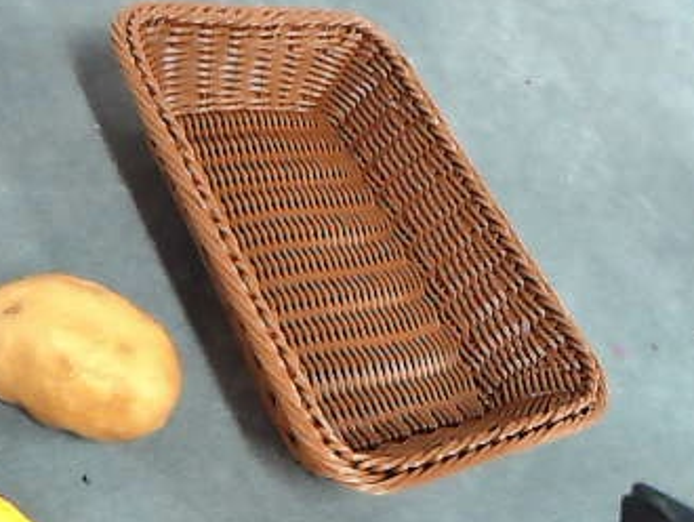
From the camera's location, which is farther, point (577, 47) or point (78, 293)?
point (577, 47)

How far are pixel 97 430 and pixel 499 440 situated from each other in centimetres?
18.6

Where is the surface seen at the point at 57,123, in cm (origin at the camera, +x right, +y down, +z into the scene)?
(-15.9, -7.6, 52.6)

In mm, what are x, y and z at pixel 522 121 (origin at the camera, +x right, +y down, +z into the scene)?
(136, -108, 761)

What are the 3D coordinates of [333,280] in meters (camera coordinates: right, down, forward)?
(-0.008, 0.012, 0.547)

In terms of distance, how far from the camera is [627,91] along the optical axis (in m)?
0.875

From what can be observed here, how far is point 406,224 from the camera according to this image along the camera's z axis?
59.3 centimetres

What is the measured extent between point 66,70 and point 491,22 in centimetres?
40.7

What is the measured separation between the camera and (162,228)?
516 mm

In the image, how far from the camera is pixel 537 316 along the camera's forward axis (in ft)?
1.739

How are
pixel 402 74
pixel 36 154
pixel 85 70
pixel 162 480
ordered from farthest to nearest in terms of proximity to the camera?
1. pixel 402 74
2. pixel 85 70
3. pixel 36 154
4. pixel 162 480

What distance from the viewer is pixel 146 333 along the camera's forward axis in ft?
1.315

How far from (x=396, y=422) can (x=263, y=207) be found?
0.149 meters

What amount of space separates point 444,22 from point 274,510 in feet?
1.590

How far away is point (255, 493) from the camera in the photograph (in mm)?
442

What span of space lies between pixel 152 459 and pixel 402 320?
0.183 m

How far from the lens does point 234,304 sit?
1.423 feet

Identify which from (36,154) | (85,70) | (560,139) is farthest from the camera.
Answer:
(560,139)

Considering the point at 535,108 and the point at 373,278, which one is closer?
the point at 373,278

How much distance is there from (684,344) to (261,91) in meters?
0.342

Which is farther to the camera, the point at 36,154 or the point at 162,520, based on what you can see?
the point at 36,154

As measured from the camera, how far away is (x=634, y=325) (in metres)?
0.668

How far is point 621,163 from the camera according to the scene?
2.606 ft
